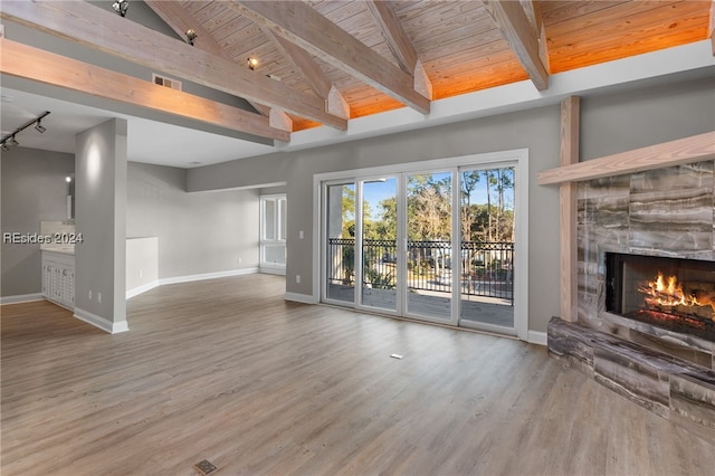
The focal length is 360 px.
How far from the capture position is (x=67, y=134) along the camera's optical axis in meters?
5.22

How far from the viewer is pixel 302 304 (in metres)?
5.98

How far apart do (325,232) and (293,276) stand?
1027 millimetres

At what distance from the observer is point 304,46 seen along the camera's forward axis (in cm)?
282

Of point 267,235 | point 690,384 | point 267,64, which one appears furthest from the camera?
point 267,235

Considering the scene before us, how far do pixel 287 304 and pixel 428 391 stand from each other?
3629mm

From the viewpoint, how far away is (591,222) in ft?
11.6

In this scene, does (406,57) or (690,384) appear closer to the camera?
(690,384)

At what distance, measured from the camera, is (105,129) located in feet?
15.0

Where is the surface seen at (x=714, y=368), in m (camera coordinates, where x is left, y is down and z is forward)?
(-2.49, 0.91, 2.51)

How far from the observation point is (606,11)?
315 centimetres

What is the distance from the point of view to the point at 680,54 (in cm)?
302

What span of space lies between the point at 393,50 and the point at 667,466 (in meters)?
4.01

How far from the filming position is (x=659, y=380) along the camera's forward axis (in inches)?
97.8

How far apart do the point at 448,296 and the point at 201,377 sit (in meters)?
3.08

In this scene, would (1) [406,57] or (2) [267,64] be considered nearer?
(1) [406,57]

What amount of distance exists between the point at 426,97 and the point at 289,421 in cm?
377

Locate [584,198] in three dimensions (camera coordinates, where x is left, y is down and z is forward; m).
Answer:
(-2.27, -0.40, 3.59)

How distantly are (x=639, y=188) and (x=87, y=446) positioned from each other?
4.42m

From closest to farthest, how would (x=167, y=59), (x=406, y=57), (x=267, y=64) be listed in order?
(x=167, y=59) → (x=406, y=57) → (x=267, y=64)

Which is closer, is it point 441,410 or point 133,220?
point 441,410

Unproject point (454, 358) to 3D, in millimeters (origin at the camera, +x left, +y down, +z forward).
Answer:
(-941, 1170, 3506)

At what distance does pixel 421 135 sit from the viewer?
16.0ft
